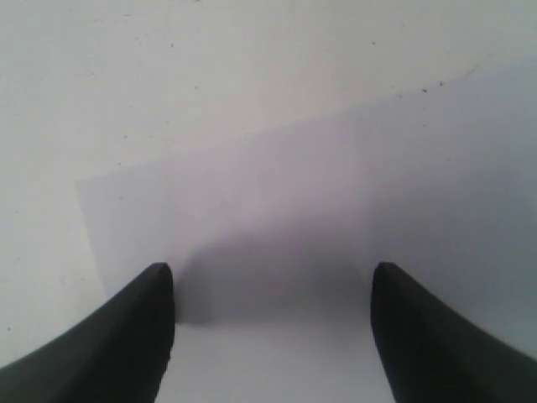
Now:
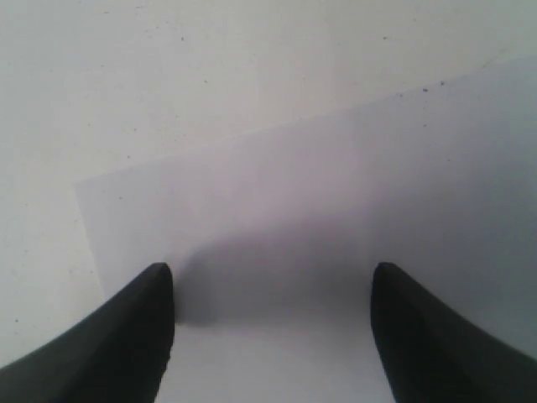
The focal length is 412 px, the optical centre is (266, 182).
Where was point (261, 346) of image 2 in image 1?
[254, 354]
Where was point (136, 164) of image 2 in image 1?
[127, 171]
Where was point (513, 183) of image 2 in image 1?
[509, 186]
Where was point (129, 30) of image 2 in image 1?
[119, 37]
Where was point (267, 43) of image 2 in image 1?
[257, 47]
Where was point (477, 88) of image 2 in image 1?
[472, 90]
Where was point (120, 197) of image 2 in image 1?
[111, 205]
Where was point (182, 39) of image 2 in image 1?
[172, 45]
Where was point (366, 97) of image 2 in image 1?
[358, 101]
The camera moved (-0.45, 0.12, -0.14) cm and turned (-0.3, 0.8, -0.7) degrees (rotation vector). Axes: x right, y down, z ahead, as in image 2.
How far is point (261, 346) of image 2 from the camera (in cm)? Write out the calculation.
Match in image 1: (254, 354)
Lens distortion: small
Corrected for the turn = (254, 354) rotated by (0.3, -0.8, 0.7) degrees = (246, 351)
Disparity in x = 246 - 261 = -15 px
Pixels from centre = 246 - 266 = -20 px
Depth = (focal length * move right - pixels from centre * move ahead) / disparity = (412 * (-0.45) - (-20) * (-0.14)) / (-15) = (-185.4 - 2.8) / (-15) = -188.2 / (-15) = 12.5 cm
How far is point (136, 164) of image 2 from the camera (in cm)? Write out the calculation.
Match in image 1: (127, 171)
Lens distortion: small
Corrected for the turn = (127, 171) rotated by (0.3, -0.8, 0.7) degrees = (121, 167)
Disparity in x = 121 - 136 = -15 px
Pixels from centre = 121 - 266 = -145 px
Depth = (focal length * move right - pixels from centre * move ahead) / disparity = (412 * (-0.45) - (-145) * (-0.14)) / (-15) = (-185.4 - 20.3) / (-15) = -205.7 / (-15) = 13.7 cm
